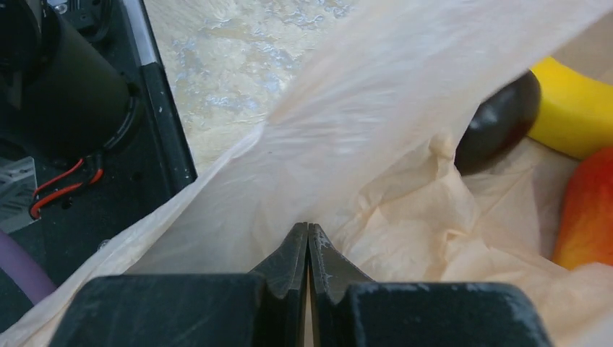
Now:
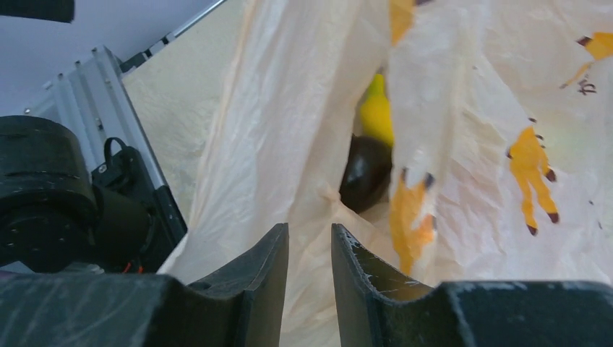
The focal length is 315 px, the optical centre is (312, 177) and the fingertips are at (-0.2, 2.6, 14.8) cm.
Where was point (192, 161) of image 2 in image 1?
[207, 41]
